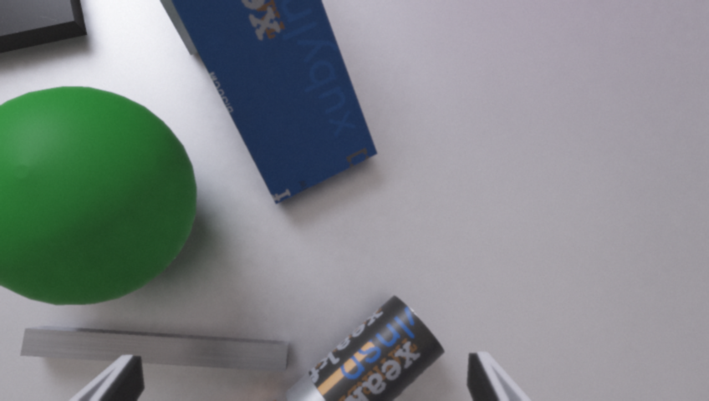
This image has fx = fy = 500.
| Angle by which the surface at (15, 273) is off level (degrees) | 50 deg |
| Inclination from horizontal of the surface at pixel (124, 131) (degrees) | 50 deg |
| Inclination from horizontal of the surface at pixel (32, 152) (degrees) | 10 deg |
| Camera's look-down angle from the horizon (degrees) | 80 deg |
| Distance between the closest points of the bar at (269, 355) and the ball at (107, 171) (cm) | 1.5cm |
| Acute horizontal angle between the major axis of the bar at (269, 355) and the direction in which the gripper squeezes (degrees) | 4 deg |
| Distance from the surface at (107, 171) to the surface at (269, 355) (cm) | 8.2cm |
